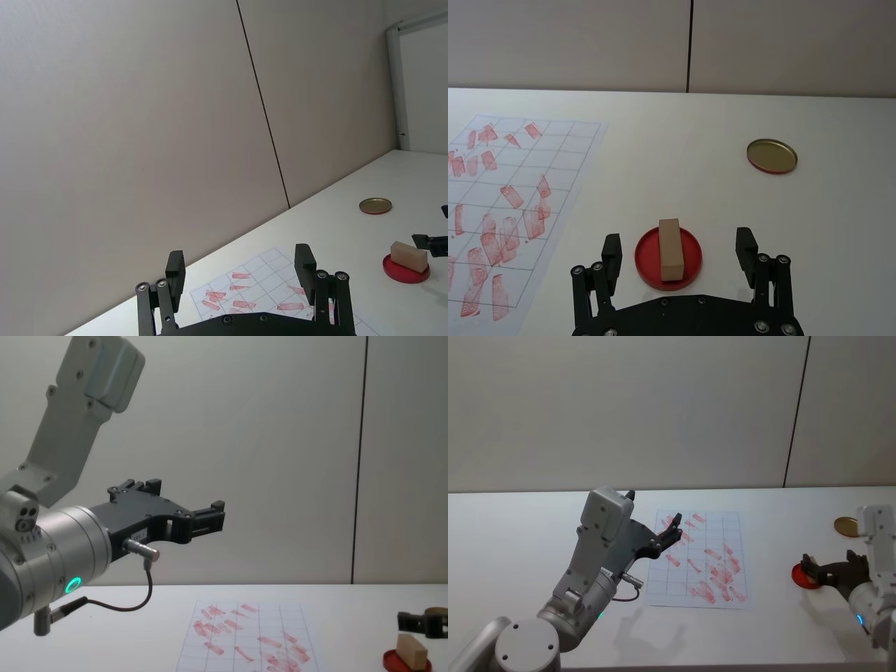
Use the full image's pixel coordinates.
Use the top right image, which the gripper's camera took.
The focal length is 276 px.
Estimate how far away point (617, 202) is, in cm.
32.9
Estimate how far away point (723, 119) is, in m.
0.431
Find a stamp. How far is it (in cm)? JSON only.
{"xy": [671, 248], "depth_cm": 25.7}
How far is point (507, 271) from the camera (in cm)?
27.4
